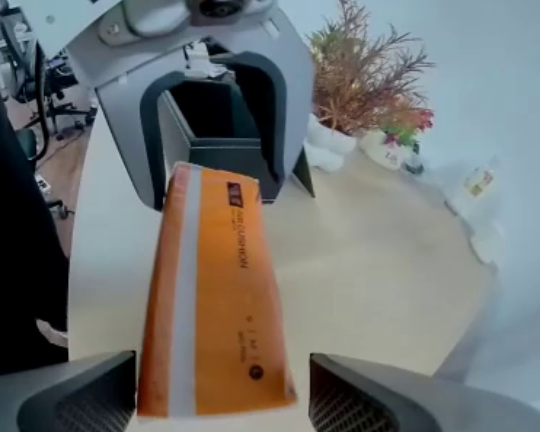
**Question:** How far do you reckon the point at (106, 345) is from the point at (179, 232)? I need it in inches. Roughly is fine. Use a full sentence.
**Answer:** Taking depth into account, the point at (106, 345) and the point at (179, 232) are 5 in apart.

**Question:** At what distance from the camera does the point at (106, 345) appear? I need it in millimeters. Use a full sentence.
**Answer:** The distance from the camera to the point at (106, 345) is 119 mm.

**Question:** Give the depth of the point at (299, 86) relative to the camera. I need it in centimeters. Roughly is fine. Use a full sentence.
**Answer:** In camera coordinates, the point at (299, 86) has a depth of 13 cm.

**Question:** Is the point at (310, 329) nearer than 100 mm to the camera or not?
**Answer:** no

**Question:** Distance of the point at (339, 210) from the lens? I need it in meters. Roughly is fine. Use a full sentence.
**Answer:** From the lens, the point at (339, 210) is about 0.36 m away.

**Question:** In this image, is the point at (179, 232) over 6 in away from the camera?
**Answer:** no

